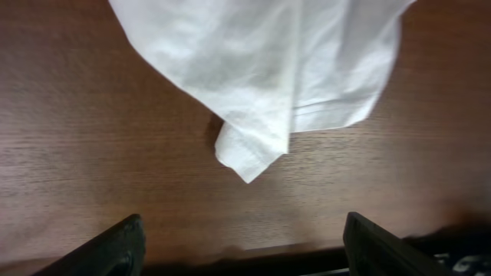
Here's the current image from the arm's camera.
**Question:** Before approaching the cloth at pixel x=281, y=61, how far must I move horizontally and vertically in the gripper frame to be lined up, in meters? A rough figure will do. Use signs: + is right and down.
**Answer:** [0.02, -0.05]

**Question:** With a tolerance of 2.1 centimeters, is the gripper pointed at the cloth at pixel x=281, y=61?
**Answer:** No.

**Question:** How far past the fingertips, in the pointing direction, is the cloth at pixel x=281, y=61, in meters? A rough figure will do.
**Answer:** 0.10

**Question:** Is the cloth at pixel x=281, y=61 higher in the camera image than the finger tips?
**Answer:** Yes.

